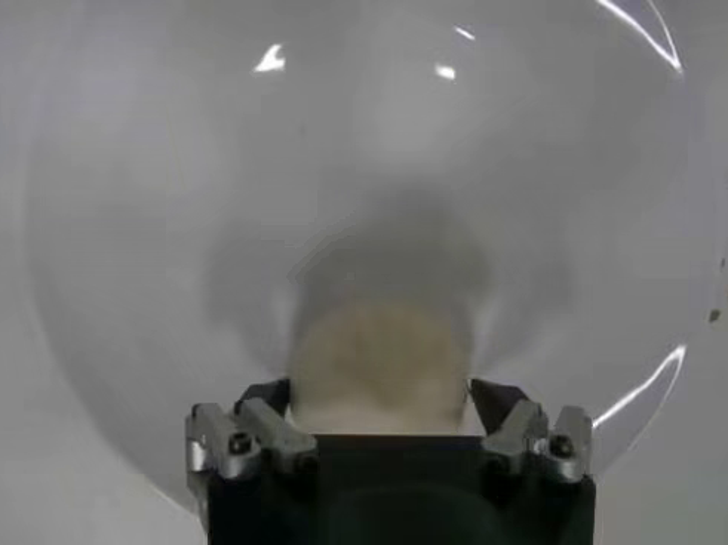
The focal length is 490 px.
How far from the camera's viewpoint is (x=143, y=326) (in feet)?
0.76

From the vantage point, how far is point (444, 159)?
0.802ft

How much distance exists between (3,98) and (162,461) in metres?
0.19

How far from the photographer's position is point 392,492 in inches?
5.31

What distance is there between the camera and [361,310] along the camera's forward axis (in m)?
0.25

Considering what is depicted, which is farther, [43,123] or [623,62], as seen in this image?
[623,62]

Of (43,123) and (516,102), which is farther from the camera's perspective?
(516,102)

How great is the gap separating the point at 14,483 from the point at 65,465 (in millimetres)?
24

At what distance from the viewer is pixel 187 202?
0.23m

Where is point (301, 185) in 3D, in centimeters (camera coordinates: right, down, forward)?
(-3.0, -4.2, 23.9)

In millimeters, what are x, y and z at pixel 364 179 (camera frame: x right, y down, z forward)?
(0, -45, 241)

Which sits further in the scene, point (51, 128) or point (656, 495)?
point (656, 495)

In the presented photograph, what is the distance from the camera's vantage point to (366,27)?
0.787 ft

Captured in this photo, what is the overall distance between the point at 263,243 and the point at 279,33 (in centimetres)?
10.1

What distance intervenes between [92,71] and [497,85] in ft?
0.62

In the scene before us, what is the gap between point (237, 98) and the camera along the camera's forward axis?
0.23m

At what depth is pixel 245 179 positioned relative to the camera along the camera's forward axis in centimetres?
23.6

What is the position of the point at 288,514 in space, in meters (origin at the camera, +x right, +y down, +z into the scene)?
(-0.019, 0.062, 0.125)

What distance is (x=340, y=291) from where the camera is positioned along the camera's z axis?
239 mm

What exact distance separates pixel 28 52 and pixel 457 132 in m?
0.21

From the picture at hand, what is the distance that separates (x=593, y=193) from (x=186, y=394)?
0.22 m
